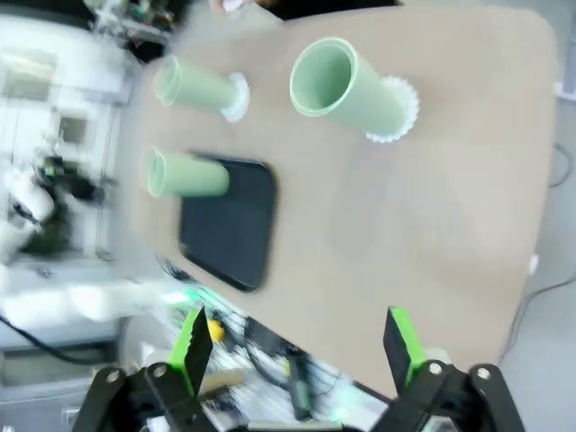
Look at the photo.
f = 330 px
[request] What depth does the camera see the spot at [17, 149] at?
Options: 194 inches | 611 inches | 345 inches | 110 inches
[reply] 110 inches
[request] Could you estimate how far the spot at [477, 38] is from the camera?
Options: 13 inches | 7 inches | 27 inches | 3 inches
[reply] 13 inches
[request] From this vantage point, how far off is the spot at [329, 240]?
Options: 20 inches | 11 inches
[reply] 20 inches
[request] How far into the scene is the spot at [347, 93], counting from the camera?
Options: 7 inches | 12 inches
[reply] 12 inches
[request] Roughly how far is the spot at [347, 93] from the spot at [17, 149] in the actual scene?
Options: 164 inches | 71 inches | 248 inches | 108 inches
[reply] 164 inches
